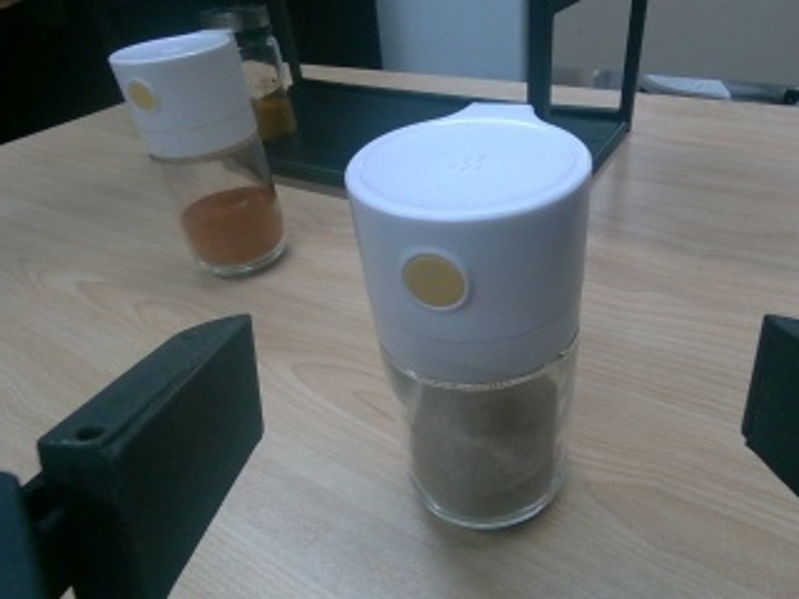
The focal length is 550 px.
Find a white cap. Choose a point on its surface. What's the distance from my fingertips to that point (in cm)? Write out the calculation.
Where the fingertips would meet: at (496, 331), depth ~ 11.2 cm
White cap: at (181, 78), depth ~ 27.0 cm
Ahead = object depth - fingertip depth = 27.0 - 11.2 = 15.8 cm
Right of the fingertips ~ -14.5 cm
Down from the fingertips ~ -11.7 cm
Total distance = sqrt(ahead**2 + right**2 + down**2) = sqrt(15.8**2 + (-14.5)**2 + (-11.7)**2) = 24.4 cm
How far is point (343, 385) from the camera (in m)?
0.268
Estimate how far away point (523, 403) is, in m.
0.148
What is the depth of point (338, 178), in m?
0.443
